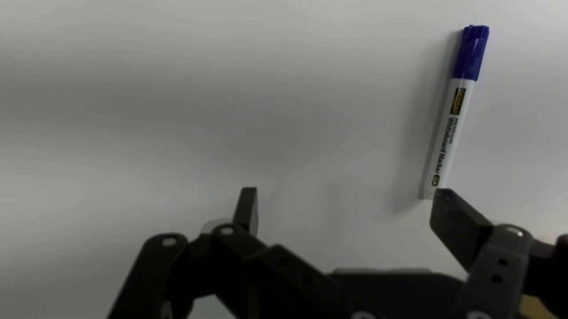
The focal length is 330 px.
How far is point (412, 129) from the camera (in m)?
0.25
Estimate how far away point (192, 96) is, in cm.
23.0
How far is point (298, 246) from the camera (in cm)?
26.8
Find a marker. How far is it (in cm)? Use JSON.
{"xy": [447, 132], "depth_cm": 24.3}
